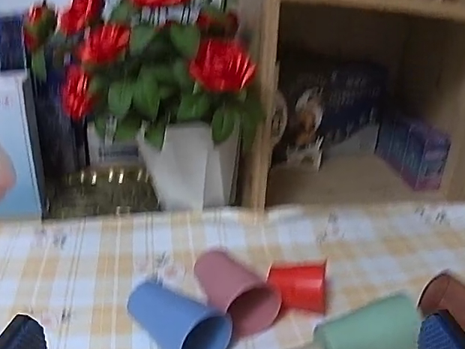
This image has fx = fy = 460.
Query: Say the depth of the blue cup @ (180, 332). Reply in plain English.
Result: That's 42.6 centimetres.
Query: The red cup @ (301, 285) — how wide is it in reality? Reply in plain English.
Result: About 5.9 centimetres across.
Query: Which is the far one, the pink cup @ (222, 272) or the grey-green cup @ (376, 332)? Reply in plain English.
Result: The pink cup, by depth.
